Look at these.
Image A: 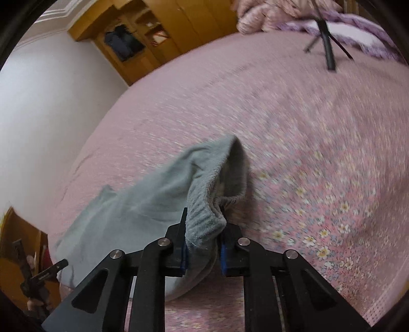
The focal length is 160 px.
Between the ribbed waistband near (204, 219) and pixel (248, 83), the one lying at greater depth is pixel (248, 83).
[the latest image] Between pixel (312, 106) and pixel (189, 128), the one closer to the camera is pixel (312, 106).
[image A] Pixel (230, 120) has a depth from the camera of 8.9 inches.
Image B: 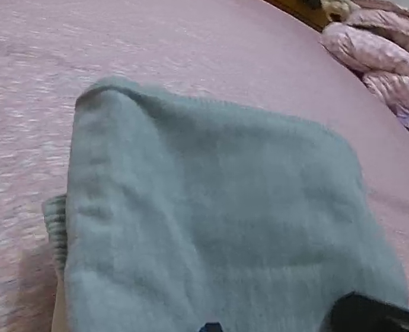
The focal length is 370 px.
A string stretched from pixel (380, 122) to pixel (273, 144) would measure 34.1 inches.
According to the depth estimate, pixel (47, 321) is 6.5 inches from the camera.
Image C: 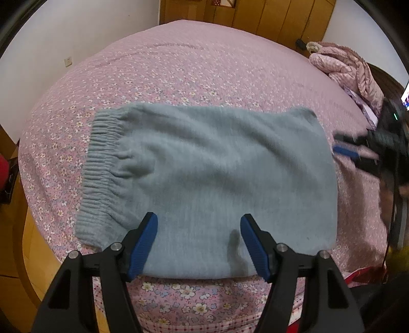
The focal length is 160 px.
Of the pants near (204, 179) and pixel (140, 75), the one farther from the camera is pixel (140, 75).
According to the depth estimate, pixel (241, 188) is 5.1 inches from the camera.
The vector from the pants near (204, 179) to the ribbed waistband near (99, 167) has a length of 3.6 inches.
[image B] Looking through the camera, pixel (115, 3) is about 21.7 inches away.
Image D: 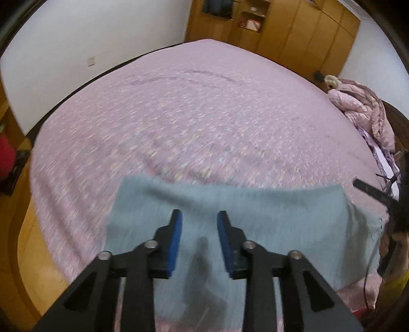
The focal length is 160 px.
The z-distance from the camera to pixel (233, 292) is 4.4 inches.
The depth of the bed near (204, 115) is 9.5 inches.
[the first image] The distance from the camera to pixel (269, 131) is 7.5 inches.
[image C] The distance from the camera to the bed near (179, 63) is 10.1 inches.
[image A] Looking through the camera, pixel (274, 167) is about 6.4 inches away.
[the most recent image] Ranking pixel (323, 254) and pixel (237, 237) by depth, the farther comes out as pixel (323, 254).
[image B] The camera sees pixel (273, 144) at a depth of 7.4 inches.
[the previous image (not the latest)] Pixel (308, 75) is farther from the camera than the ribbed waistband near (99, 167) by 12.8 inches.
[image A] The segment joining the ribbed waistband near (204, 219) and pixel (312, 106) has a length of 8.6 inches.
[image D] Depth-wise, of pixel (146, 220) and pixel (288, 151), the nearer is pixel (146, 220).
